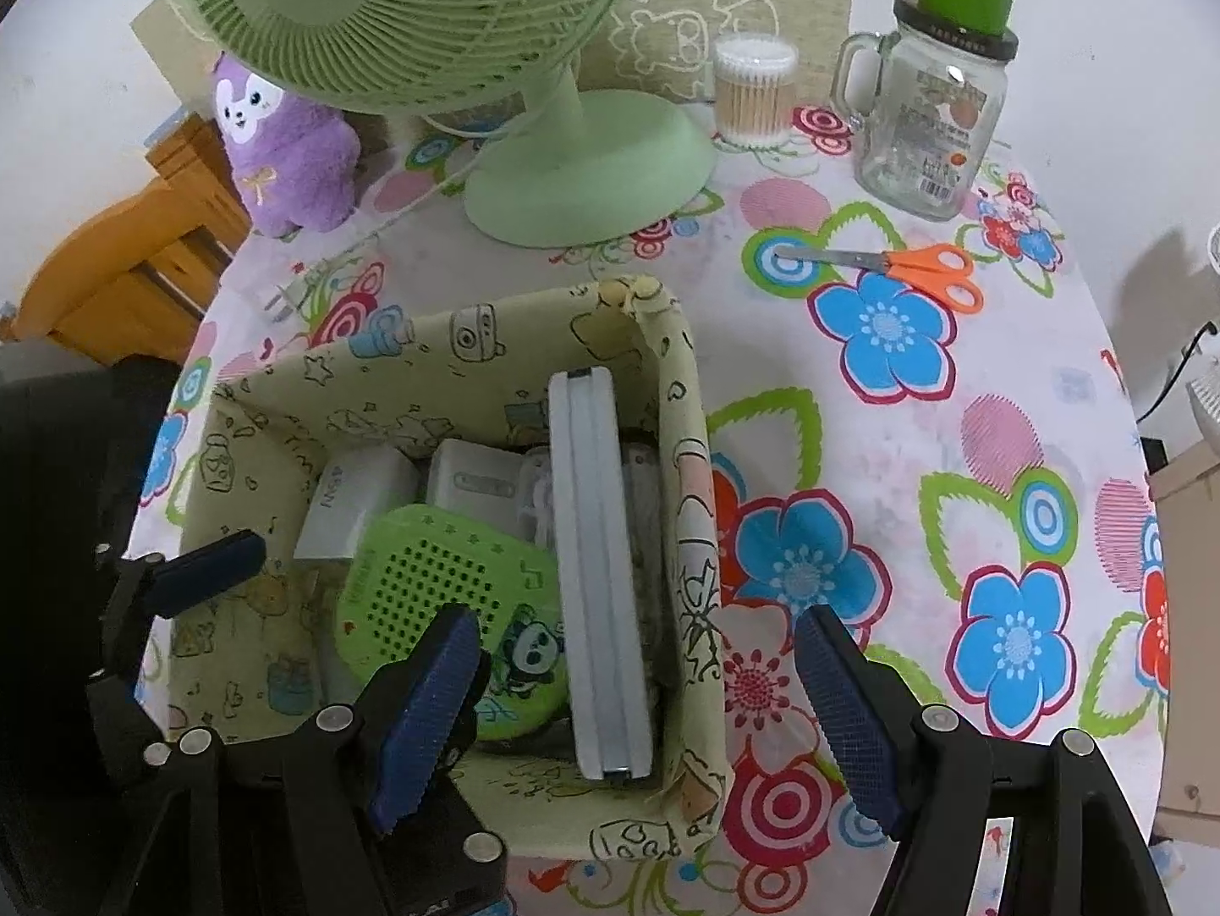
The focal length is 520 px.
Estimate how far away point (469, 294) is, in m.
0.287
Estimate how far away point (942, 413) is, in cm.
22.4
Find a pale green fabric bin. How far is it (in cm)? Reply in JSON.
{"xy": [691, 508], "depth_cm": 12.4}
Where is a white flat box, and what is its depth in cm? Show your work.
Position in the image: (598, 576)
Edge pixels: (558, 579), (632, 571)
Size in pixels = √((632 − 558)² + (579 − 571)²) = 74 px
Physical size ≈ 2.0 cm
Depth = focal length × physical size / size in pixels = 520 × 2.0 / 74 = 14.1 cm
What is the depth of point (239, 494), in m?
0.172
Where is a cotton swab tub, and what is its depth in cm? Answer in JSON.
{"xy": [755, 93], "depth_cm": 26.3}
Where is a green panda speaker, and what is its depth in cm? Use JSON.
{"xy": [446, 584], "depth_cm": 17.2}
